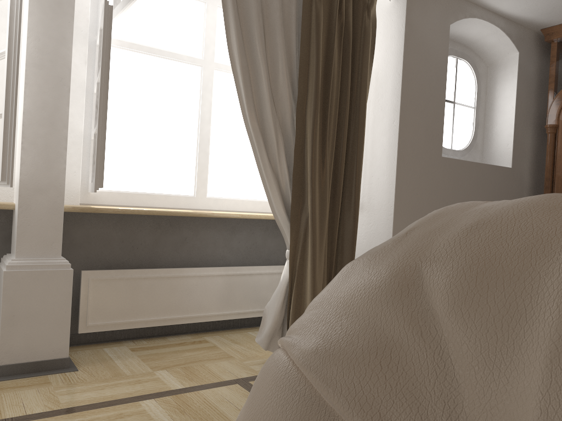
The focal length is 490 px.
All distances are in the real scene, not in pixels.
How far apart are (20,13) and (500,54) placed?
10.5ft

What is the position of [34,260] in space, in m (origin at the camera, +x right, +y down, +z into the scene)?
(-1.17, 0.24, 2.32)

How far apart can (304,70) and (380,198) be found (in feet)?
3.03

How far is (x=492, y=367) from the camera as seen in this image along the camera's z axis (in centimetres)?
33

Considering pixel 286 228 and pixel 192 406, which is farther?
pixel 286 228

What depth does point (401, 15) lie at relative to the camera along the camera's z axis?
9.66 feet

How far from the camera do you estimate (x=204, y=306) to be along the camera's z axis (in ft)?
10.3

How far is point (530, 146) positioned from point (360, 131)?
170 centimetres

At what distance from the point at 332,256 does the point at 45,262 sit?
1.52 m

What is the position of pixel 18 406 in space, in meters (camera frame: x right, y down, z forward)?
(-1.05, 0.79, 1.95)

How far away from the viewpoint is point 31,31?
2.28 meters

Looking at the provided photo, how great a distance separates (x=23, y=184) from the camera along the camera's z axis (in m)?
2.30

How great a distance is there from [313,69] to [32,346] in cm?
198

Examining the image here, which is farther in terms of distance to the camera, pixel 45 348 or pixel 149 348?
pixel 149 348

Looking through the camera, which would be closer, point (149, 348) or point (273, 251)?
point (149, 348)

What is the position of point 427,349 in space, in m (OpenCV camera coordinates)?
(0.11, 0.10, 0.36)

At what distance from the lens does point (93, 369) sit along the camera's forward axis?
2.42 metres

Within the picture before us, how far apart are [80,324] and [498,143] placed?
3154mm

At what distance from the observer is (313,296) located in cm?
261

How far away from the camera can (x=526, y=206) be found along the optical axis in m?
0.45

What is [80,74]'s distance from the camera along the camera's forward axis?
2754 mm

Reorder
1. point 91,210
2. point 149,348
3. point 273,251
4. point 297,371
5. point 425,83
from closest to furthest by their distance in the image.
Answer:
point 297,371, point 91,210, point 149,348, point 425,83, point 273,251

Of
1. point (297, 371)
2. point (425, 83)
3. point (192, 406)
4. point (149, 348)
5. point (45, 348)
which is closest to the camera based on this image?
point (297, 371)
